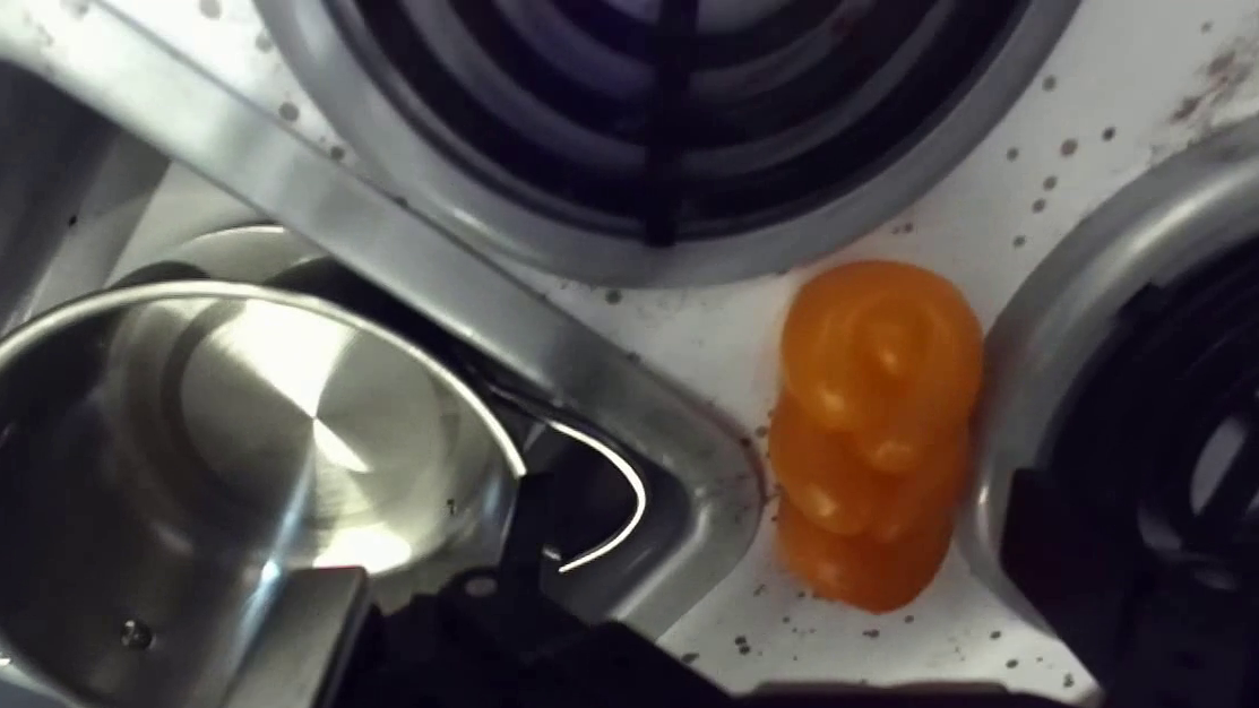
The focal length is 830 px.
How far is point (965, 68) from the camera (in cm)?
12.9
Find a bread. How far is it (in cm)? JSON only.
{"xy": [872, 435], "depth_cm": 14.7}
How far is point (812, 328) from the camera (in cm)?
14.6
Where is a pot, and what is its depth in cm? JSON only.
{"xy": [226, 475], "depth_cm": 23.8}
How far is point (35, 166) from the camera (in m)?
0.154
